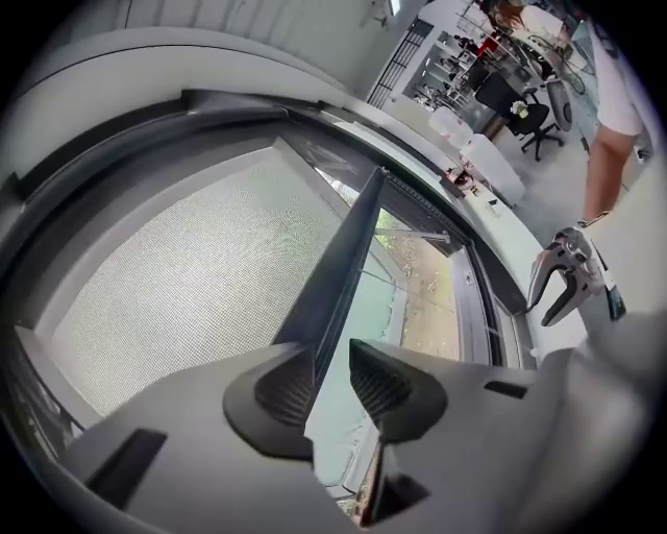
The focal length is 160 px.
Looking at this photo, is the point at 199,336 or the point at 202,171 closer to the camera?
the point at 199,336

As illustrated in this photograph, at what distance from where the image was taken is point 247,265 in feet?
0.987

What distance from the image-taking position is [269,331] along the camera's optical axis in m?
0.284

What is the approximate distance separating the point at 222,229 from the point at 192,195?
0.110 metres

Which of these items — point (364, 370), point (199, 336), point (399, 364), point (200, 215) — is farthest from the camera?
point (200, 215)

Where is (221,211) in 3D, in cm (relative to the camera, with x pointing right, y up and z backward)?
(-24.4, 11.8, -29.5)

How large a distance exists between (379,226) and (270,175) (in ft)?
1.373

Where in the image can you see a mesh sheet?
(176, 272)

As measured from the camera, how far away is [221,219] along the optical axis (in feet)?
0.953

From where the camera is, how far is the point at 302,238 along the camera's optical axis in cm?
42.0

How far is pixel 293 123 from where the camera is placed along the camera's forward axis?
15.69 inches

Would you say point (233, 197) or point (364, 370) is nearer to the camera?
point (364, 370)

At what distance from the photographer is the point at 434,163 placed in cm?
209.5

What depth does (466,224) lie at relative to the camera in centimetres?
44.6

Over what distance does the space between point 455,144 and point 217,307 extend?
7.024 feet

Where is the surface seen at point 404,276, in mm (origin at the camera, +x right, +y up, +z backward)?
(316, -53, -651)

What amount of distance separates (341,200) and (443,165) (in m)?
2.744

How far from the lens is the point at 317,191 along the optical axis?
0.529 metres
